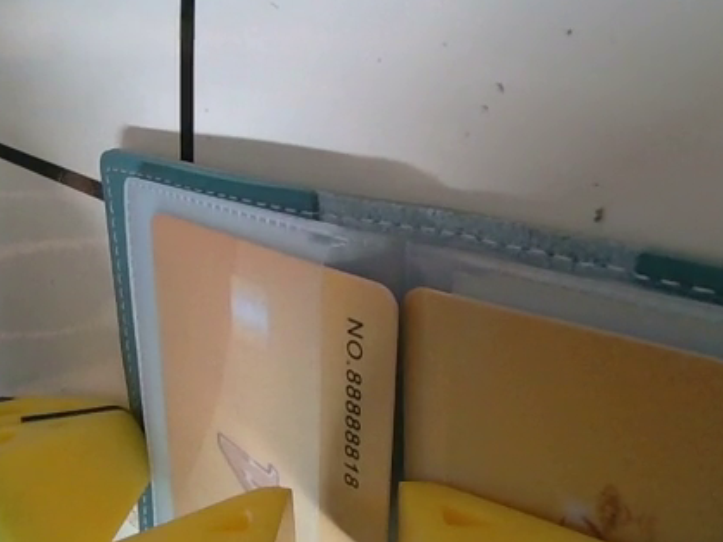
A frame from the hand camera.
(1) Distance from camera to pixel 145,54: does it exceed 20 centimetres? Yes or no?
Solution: no
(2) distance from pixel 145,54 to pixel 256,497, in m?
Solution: 0.081 metres
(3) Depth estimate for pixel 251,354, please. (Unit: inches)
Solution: 4.1 inches
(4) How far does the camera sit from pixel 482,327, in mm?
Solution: 80 millimetres
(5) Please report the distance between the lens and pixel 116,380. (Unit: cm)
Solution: 15.5 centimetres
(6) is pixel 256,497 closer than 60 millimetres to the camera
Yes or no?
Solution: no
